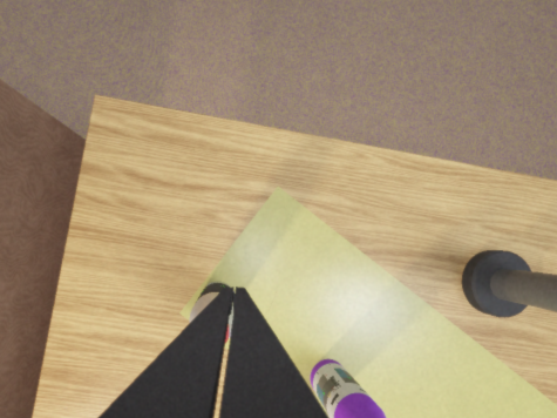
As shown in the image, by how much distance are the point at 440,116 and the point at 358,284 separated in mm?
1328

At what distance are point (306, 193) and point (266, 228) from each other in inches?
2.86

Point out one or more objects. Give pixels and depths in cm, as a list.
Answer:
- bottle (346,400): 29.6 cm

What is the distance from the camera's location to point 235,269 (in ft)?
1.271

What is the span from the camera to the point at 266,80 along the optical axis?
53.40 inches

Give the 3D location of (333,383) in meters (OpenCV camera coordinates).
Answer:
(0.061, 0.197, 0.333)

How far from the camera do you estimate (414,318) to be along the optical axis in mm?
420

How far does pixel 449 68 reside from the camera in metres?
1.505

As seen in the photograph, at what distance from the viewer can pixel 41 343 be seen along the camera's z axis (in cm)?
56.3

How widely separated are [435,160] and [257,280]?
30.1 centimetres

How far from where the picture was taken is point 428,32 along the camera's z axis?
150.8 cm

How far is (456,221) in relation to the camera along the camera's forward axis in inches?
17.55

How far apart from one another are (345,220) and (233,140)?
7.30 inches

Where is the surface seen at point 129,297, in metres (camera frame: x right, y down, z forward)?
(-0.192, 0.114, 0.361)

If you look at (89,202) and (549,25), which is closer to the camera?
(89,202)

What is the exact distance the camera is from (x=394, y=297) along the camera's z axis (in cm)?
41.8
